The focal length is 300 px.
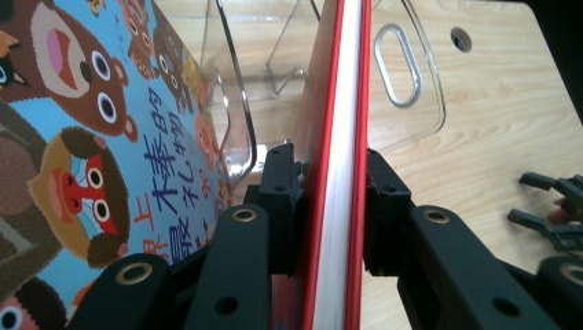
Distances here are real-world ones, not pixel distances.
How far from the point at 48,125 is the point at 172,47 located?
164 mm

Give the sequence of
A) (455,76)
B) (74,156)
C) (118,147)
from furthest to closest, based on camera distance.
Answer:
1. (455,76)
2. (118,147)
3. (74,156)

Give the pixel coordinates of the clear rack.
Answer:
(404, 76)

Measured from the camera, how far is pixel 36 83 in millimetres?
84

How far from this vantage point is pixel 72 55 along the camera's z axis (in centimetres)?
10.2

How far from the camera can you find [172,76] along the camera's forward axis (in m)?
0.211

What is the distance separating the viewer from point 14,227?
0.219 ft

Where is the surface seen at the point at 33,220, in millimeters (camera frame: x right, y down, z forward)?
(-63, 14, 72)

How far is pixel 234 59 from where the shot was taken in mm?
206

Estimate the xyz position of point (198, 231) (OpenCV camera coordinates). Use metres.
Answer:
(-0.058, 0.042, 0.185)

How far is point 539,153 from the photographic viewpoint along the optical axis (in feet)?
1.687

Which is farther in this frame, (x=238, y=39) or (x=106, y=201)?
(x=238, y=39)

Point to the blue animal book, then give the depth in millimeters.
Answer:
(84, 153), 96 millimeters

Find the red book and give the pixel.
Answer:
(337, 138)

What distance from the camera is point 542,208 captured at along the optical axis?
1.580 feet

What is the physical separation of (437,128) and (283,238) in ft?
0.714

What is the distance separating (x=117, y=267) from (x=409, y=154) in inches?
15.90

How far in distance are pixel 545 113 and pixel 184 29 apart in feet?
2.077

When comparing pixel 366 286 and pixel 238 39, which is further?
pixel 366 286

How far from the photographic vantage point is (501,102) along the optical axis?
1.678 feet
